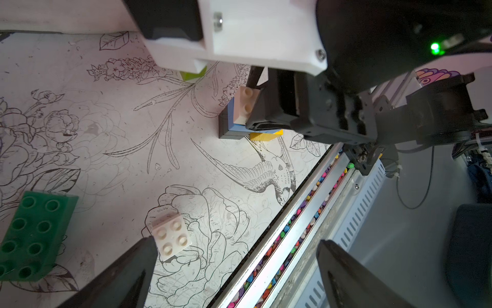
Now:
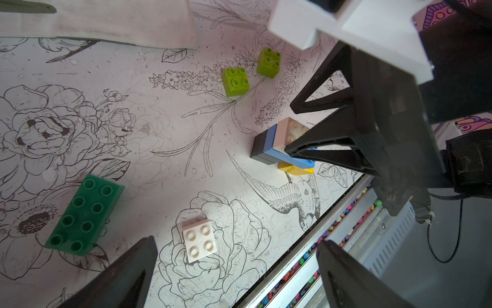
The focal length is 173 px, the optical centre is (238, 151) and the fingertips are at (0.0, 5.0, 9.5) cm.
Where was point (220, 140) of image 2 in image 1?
[182, 128]
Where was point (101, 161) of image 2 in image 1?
[44, 174]
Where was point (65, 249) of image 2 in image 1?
[13, 278]
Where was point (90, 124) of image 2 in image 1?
[21, 134]
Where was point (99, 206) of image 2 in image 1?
[46, 224]
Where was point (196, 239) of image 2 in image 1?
[167, 236]
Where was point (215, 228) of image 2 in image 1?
[189, 220]
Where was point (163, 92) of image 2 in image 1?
[108, 85]
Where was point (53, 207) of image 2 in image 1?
out of view
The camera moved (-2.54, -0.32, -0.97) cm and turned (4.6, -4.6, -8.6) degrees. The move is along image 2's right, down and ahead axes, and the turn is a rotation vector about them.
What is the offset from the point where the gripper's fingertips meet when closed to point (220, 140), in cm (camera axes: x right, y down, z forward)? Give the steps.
Same point in image 1: (182, 128)
Lens distortion: small
With the camera's turn undone = (182, 128) rotated by (-4.6, 4.6, 8.6) degrees = (200, 135)
Parallax in x = 200 - 220 = -20 px
Pixels from centre = 200 - 238 = -38 px
Depth = (focal length × move right - pixels from centre × move ahead) / parallax = (173 × (-2.54) - (-38) × (-0.97)) / (-20) = (-439.42 - 36.86) / (-20) = -476.28 / (-20) = 23.8 cm
Right of the camera = (x - centre x) × depth / focal length = (220 - 238) × 23.8 / 173 = -2.5 cm
Down from the camera = (y - centre y) × depth / focal length = (140 - 151) × 23.8 / 173 = -1.5 cm
Offset = (right, down, depth) - fingertips = (-2.5, -1.5, 23.8) - (0.0, 5.0, 9.5) = (-2.5, -6.5, 14.3) cm
Between the fingers? no
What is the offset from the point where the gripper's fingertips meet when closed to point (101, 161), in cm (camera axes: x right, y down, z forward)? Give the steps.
Same point in image 1: (44, 174)
Lens distortion: small
With the camera's turn undone = (44, 174) rotated by (-4.6, 4.6, 8.6) degrees = (70, 160)
Parallax in x = 70 - 101 = -31 px
Pixels from centre = 70 - 238 = -168 px
Depth = (focal length × move right - pixels from centre × move ahead) / parallax = (173 × (-2.54) - (-168) × (-0.97)) / (-31) = (-439.42 - 162.96) / (-31) = -602.38 / (-31) = 19.4 cm
Right of the camera = (x - centre x) × depth / focal length = (101 - 238) × 19.4 / 173 = -15.4 cm
Down from the camera = (y - centre y) × depth / focal length = (161 - 151) × 19.4 / 173 = 1.1 cm
Offset = (right, down, depth) - fingertips = (-15.4, 1.1, 19.4) - (0.0, 5.0, 9.5) = (-15.4, -3.9, 9.9) cm
Between the fingers? no
